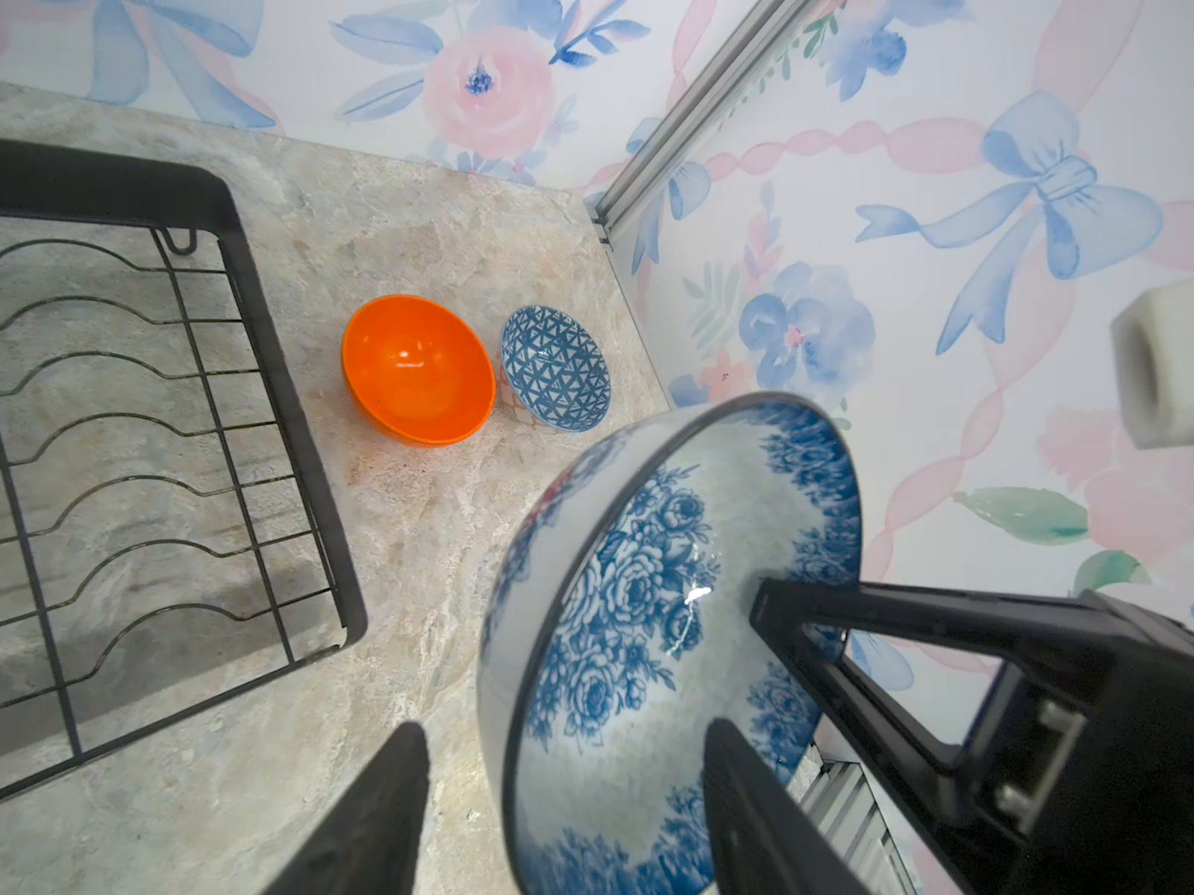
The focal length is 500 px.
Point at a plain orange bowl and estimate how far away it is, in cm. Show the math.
Location: (416, 365)
Endpoints: (358, 402), (477, 337)
Apparent span = √((477 - 358)² + (402 - 337)²) = 136 px
Real span ≈ 10.4 cm
Depth = focal length · real span / apparent span = 500 · 10.4 / 136 = 38.2 cm
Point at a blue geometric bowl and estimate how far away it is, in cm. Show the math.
Location: (551, 359)
Endpoints: (513, 391), (596, 346)
Apparent span = √((596 - 513)² + (391 - 346)²) = 94 px
Real span ≈ 9.1 cm
Depth = focal length · real span / apparent span = 500 · 9.1 / 94 = 48.4 cm
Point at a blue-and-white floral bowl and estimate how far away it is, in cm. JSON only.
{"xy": [710, 501], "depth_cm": 15.2}
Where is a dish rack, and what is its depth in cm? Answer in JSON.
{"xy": [98, 501], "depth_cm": 27.7}
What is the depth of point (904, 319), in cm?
48.6
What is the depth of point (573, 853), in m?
0.12
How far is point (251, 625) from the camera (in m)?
0.30
